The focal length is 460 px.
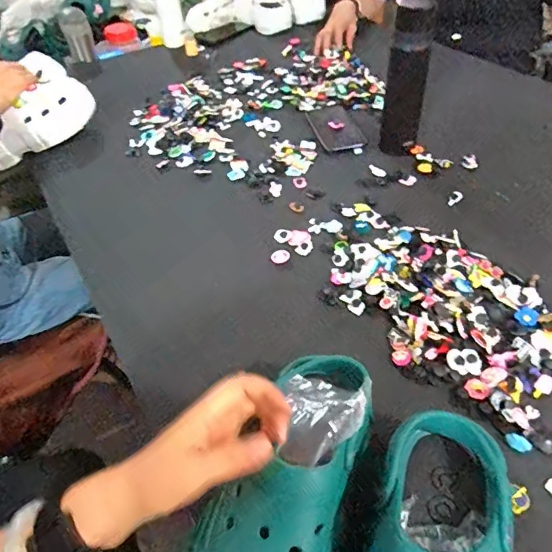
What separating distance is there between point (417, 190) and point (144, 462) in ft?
1.913

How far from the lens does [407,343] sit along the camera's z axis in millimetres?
525

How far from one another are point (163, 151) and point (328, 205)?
348 millimetres

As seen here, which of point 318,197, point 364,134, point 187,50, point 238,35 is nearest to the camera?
point 318,197

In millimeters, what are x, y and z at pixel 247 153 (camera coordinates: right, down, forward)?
(-53, -227, 846)

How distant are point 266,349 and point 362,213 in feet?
0.874

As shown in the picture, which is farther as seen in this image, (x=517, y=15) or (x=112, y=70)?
(x=517, y=15)

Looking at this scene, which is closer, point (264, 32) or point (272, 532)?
point (272, 532)

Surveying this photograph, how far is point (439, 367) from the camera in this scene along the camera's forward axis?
1.642 ft

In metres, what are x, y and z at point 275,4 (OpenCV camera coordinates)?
(-0.001, -0.744, 1.252)

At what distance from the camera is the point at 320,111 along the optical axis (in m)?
0.936

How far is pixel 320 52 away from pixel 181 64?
34.5 centimetres

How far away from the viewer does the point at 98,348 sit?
1.012 meters

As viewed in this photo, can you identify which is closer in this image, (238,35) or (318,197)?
(318,197)

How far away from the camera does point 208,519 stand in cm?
34.5

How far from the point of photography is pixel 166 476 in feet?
1.047

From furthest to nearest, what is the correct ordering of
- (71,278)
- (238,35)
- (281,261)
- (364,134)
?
(238,35), (71,278), (364,134), (281,261)

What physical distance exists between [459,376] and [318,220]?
12.23 inches

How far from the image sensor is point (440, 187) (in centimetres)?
73.4

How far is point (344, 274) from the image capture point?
612 millimetres

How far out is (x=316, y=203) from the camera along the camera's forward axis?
727 millimetres

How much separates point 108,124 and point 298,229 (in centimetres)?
49.6

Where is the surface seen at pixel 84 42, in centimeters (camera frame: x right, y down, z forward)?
(-50.2, -61.4, 119.8)
